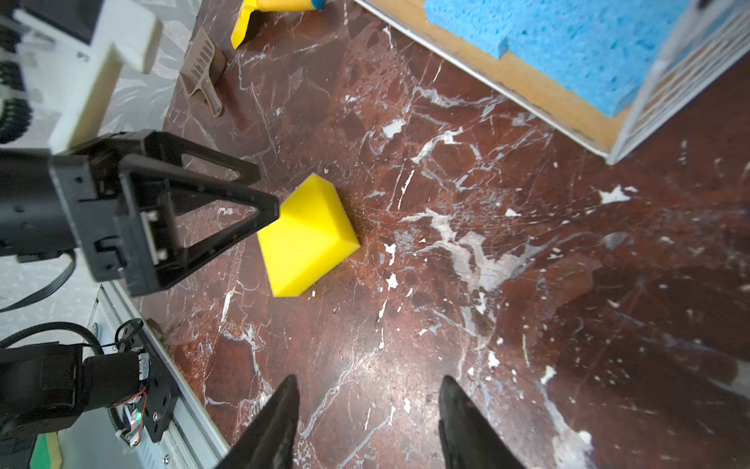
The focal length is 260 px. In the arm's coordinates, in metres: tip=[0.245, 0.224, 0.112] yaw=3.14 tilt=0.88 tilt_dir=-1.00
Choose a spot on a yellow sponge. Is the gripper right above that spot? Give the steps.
Yellow sponge: at (308, 240)
Where the gripper would land: (447, 347)
Error right in the image ~ -0.101 m
Error up in the image ~ 0.077 m
Image right, in the arm's axes = (cos(yaw), sin(yaw)) = (cos(3.14), sin(3.14)) = (-1.000, 0.002)
Image up, in the arm's axes = (-sin(yaw), cos(yaw)) = (-0.002, -1.000)
Move = error right * image right + error up * image up = -0.101 * (-1.000, 0.002) + 0.077 * (-0.002, -1.000) = (0.101, -0.077) m
Goal = tip + move = (0.245, 0.224) + (0.101, -0.077) = (0.346, 0.147) m
Length of the move = sqrt(0.101**2 + (-0.077)**2) = 0.127 m
Lined up (within 0.02 m)? 0.127 >= 0.02, so no
